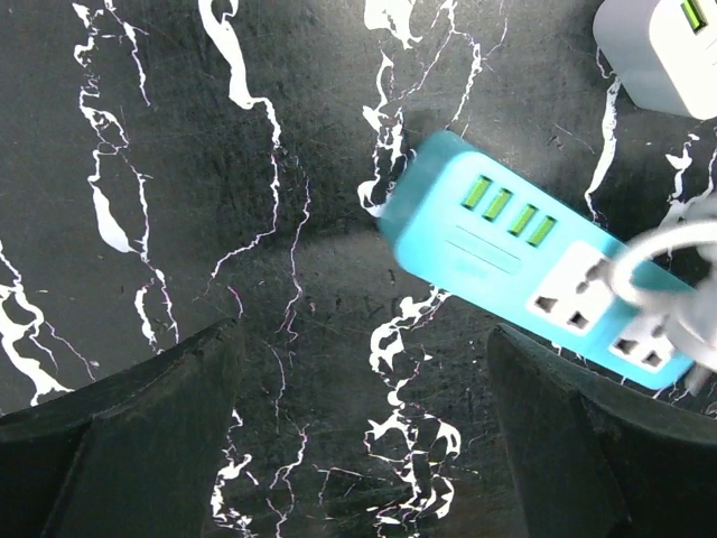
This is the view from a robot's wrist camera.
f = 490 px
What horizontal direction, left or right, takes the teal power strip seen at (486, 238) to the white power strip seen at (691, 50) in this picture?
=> Right
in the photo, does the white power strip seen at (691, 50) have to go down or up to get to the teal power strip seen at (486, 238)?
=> Down
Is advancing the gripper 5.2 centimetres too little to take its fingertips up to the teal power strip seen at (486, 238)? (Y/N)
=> N
